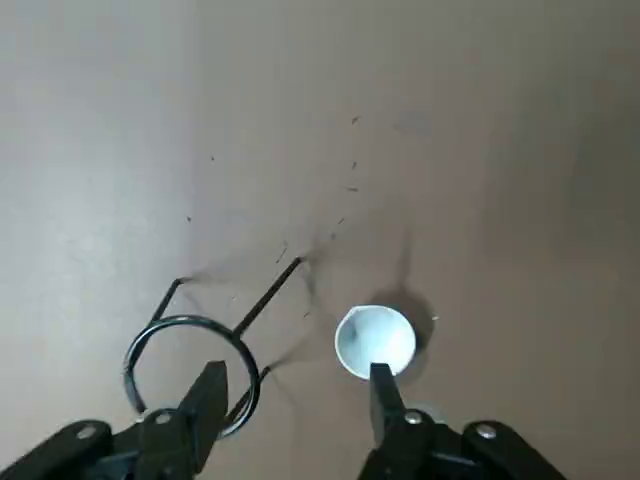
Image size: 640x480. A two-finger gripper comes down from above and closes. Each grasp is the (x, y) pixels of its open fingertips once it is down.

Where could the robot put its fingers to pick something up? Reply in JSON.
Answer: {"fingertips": [[324, 337], [423, 325]]}

